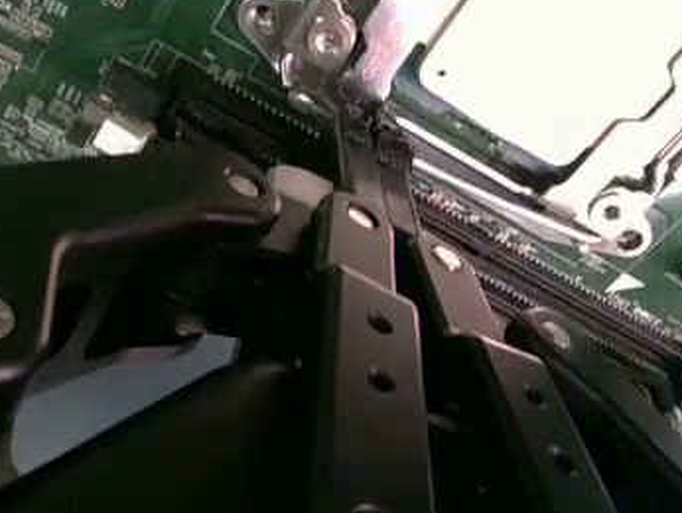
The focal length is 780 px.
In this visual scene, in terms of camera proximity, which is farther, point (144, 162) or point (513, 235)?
point (513, 235)

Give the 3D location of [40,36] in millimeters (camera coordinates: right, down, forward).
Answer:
(-60, -44, 149)

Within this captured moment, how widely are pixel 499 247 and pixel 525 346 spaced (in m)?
0.06

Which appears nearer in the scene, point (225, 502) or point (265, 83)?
point (225, 502)

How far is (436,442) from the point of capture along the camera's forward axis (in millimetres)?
92

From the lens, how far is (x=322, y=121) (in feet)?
0.52

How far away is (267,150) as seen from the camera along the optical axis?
0.516 feet

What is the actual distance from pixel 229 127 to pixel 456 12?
49 millimetres

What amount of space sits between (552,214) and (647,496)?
0.08 m

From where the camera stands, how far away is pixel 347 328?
0.09m

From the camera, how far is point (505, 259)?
6.97 inches

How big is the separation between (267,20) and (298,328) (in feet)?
0.24

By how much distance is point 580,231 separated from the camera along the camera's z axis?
0.565 feet

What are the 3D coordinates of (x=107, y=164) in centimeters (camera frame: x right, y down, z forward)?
(-3.0, -1.2, 9.8)

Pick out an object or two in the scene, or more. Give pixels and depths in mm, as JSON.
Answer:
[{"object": "screw", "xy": [326, 38], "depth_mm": 143}]

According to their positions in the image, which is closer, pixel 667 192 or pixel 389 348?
pixel 389 348

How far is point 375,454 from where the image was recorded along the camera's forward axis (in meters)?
0.07

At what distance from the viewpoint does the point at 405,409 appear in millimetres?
82
